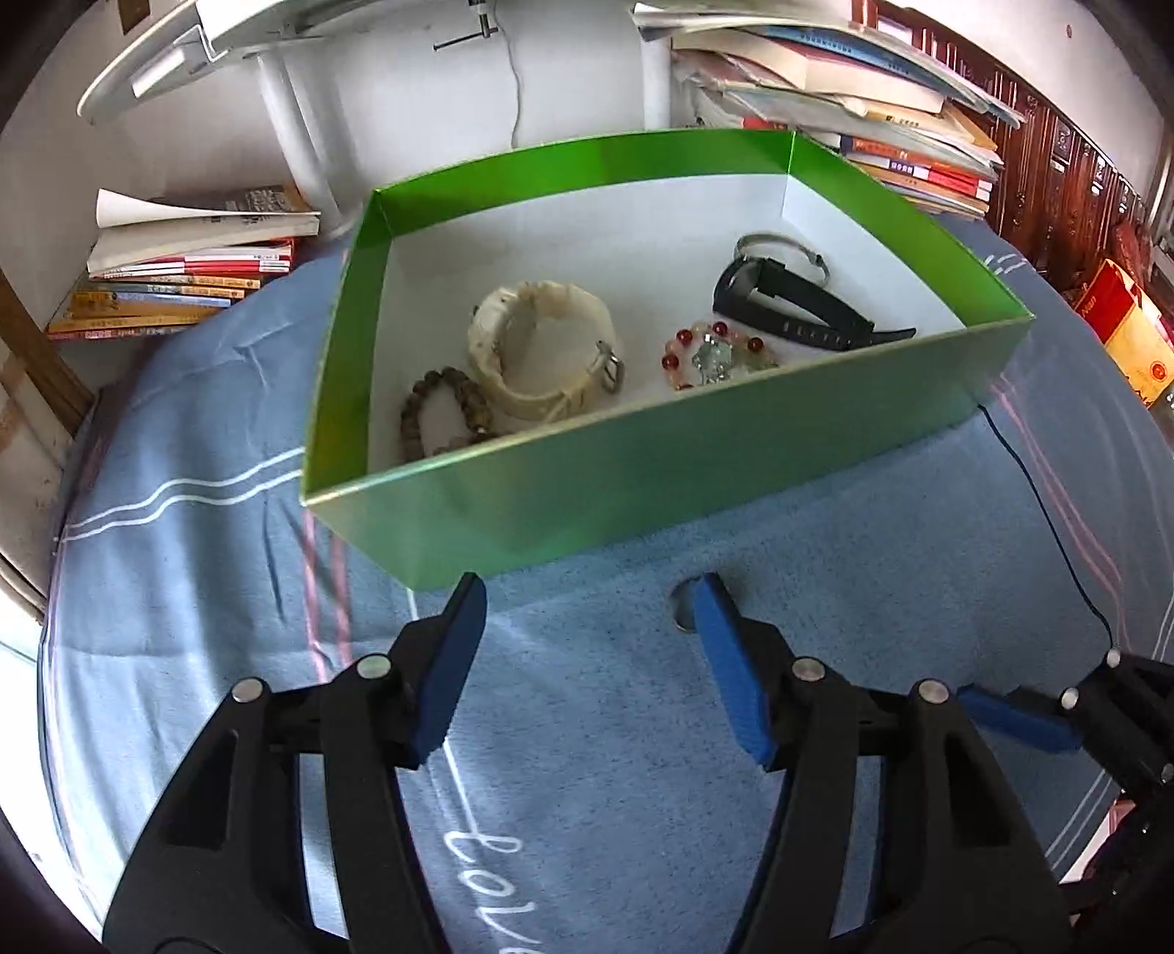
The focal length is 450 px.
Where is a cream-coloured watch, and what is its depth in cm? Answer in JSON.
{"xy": [503, 326], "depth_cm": 17.2}
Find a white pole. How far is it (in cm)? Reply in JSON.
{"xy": [303, 160], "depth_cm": 27.3}
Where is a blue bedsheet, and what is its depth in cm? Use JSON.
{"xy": [588, 806], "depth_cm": 11.0}
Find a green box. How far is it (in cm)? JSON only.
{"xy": [552, 492], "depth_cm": 11.4}
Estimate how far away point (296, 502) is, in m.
0.176
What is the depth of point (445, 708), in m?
0.077
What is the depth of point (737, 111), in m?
0.276
